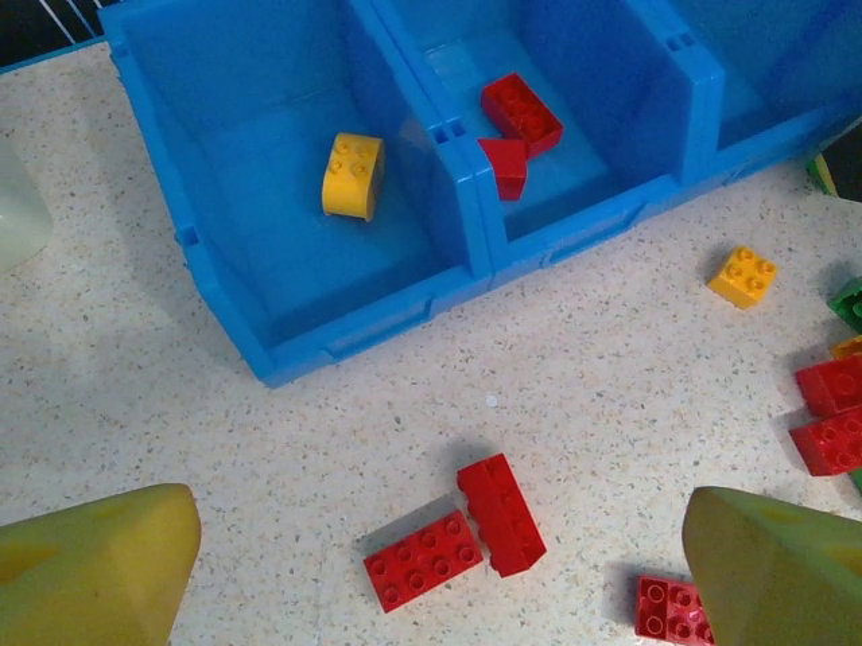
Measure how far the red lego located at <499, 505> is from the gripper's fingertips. Close to 22.1 centimeters.
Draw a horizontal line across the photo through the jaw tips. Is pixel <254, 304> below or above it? In the photo, pixel <254, 304> is above the jaw tips.
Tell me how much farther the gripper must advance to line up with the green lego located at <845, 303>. Something like 27.2 centimeters.
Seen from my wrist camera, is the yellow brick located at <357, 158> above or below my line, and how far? A correction of 0.9 centimeters up.
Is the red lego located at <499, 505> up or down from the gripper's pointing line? In the gripper's own frame, the vertical direction toward the red lego located at <499, 505> is down.
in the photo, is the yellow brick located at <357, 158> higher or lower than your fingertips In the photo, the yellow brick located at <357, 158> appears higher than the fingertips.
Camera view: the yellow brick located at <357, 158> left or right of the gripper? I'd say left.
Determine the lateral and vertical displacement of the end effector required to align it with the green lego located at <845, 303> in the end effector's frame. The gripper should go 28.8 centimeters right and 8.3 centimeters down.
